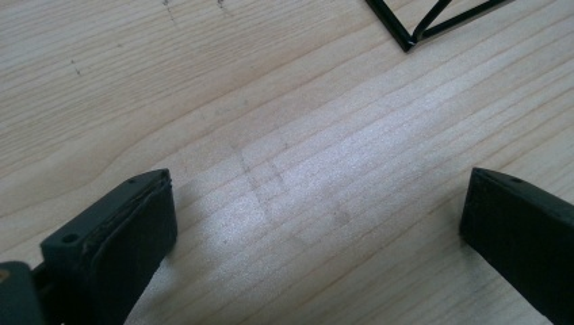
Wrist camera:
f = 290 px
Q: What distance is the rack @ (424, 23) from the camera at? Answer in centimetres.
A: 10.8 cm
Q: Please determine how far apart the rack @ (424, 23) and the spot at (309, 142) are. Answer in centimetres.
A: 6.2 cm
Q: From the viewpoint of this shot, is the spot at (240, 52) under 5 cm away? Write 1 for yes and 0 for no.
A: 0
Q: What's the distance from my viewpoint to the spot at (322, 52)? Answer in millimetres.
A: 119 mm
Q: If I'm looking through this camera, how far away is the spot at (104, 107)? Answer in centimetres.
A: 11.3 cm
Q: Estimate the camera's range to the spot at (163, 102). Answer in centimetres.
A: 11.4 cm
